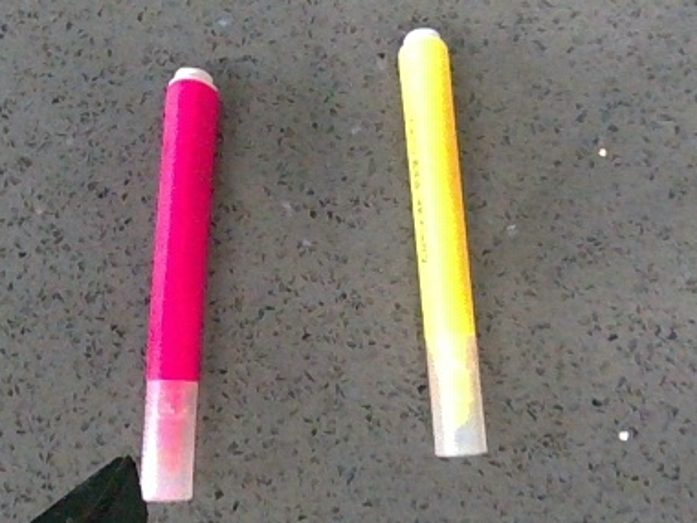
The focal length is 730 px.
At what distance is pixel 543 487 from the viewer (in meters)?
0.21

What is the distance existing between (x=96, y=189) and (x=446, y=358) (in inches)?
4.78

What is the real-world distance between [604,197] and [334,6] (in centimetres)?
10.6

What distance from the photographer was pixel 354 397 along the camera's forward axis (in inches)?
8.57

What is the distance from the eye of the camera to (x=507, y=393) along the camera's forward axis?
0.707 ft

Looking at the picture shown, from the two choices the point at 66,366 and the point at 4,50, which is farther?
the point at 4,50

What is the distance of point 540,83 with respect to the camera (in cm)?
23.4

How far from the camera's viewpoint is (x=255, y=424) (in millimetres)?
217

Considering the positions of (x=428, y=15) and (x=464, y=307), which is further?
(x=428, y=15)

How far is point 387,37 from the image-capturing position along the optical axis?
24.0 cm

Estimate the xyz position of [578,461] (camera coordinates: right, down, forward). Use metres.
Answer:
(0.068, 0.059, 0.211)

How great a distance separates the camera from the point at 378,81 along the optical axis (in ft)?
0.78

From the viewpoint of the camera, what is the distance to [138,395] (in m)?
0.22

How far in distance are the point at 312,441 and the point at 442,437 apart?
0.129ft

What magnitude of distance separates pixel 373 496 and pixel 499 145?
11.4 centimetres

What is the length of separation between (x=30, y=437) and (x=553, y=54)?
201 mm

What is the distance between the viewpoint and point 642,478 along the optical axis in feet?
0.69

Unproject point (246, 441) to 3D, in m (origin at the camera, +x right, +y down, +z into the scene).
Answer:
(-0.030, 0.054, 0.216)

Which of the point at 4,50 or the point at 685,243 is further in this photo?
the point at 4,50

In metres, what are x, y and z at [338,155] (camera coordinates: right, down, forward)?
(-0.003, -0.033, 0.233)

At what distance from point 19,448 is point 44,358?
0.092 ft
